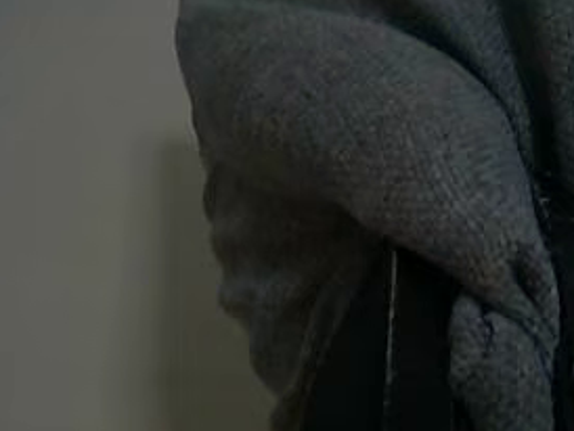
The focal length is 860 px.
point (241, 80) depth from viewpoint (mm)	106
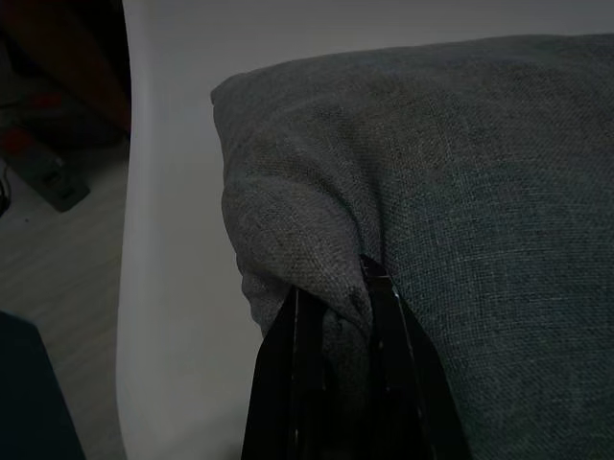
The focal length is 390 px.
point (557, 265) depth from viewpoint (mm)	98
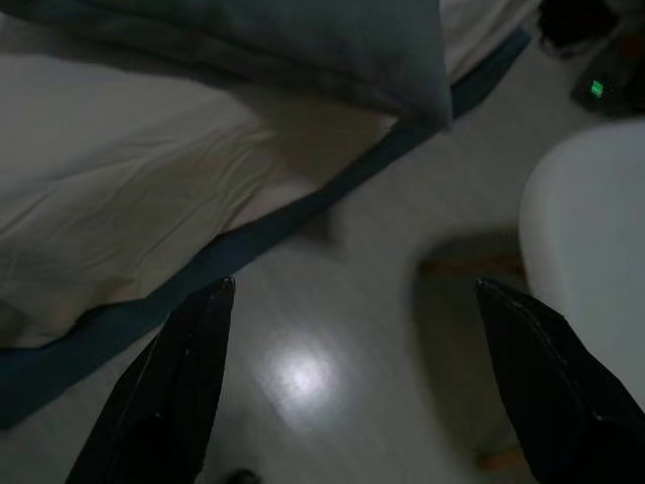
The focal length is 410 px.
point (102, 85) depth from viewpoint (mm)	393
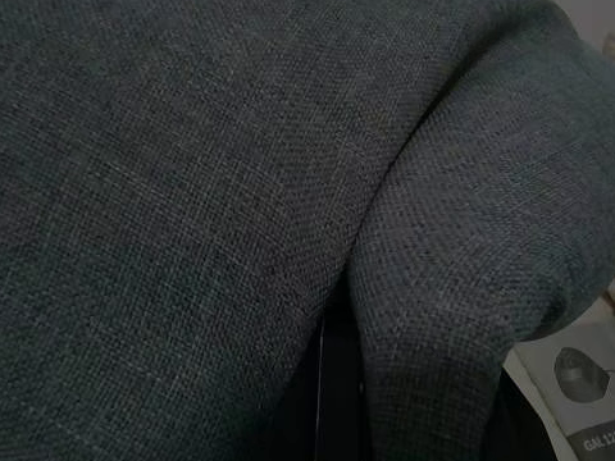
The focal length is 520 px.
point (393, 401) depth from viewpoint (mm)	64
